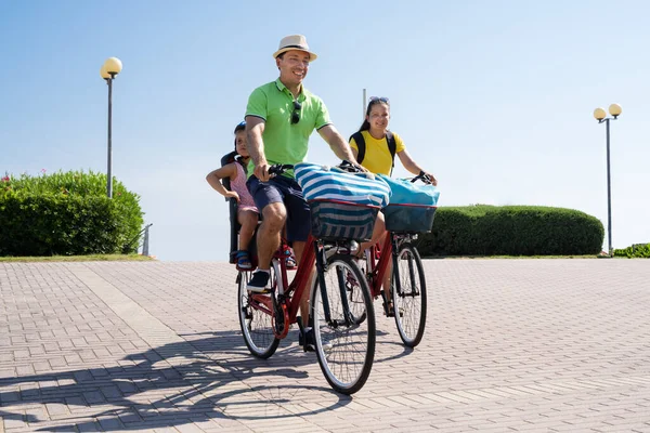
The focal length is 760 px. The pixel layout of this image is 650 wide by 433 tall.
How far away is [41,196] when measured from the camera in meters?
18.4

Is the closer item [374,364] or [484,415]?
[484,415]

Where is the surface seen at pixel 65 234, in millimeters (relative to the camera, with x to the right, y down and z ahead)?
(-6308, 435, 18359)

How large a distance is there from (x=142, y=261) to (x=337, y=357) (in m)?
12.5

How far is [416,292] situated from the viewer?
6.58m

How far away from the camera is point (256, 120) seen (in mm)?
5645

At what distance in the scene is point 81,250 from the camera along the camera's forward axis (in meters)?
18.6

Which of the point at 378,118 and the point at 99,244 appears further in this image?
the point at 99,244

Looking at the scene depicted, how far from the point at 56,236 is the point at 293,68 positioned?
46.5 ft

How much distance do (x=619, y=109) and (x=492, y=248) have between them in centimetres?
858

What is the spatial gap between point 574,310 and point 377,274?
399 cm

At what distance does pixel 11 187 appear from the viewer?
19.5m

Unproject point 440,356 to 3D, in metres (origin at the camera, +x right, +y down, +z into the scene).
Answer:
(0.98, 1.19, 6.38)

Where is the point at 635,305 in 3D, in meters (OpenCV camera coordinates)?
(4.29, 1.23, 10.43)

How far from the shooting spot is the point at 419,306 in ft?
21.6

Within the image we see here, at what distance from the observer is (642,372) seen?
19.8 ft

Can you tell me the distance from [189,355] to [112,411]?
1791mm

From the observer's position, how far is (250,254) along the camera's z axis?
6211 millimetres

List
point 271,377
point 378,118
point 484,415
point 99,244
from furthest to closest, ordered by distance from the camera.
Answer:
point 99,244 → point 378,118 → point 271,377 → point 484,415

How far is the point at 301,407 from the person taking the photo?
4.64m

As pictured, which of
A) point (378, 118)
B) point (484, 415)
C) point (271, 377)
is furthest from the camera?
point (378, 118)

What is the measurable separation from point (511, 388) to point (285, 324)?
168cm

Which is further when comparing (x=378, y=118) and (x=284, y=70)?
(x=378, y=118)
